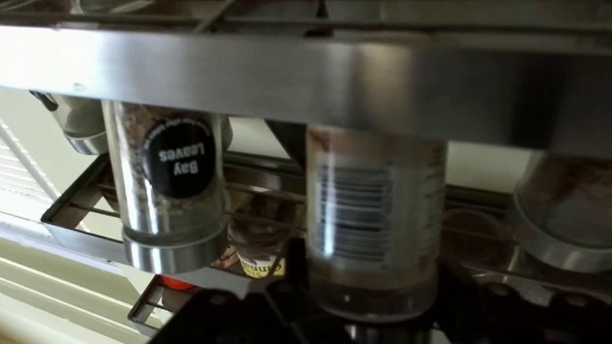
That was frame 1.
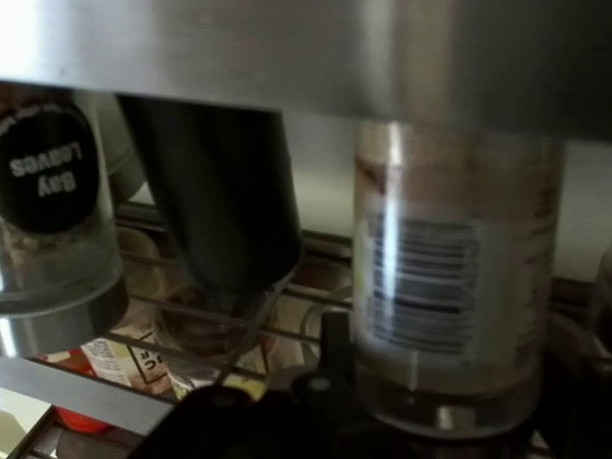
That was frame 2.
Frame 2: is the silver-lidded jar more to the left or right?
left
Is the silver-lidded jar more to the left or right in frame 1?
right
